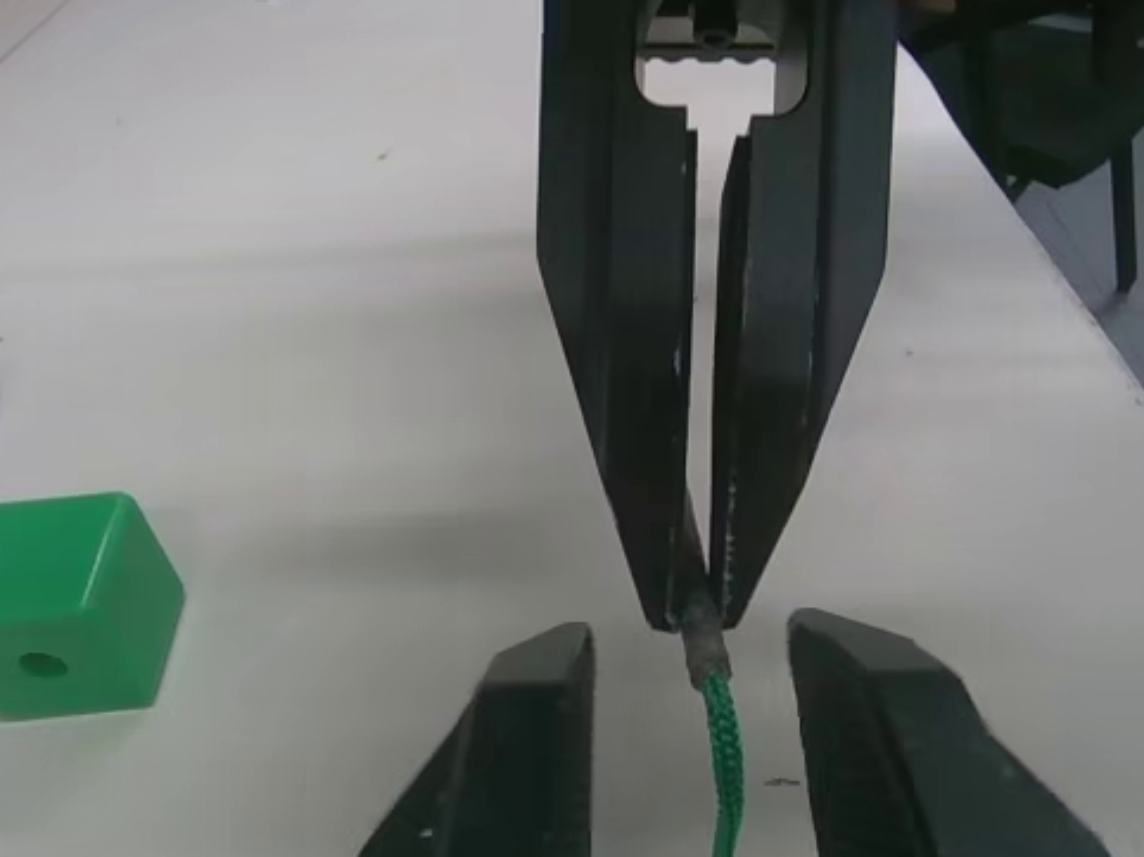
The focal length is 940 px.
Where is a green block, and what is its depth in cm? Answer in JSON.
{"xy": [58, 601], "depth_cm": 15.2}
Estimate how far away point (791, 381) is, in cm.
9.5
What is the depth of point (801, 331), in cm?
9.5
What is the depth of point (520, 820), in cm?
6.8
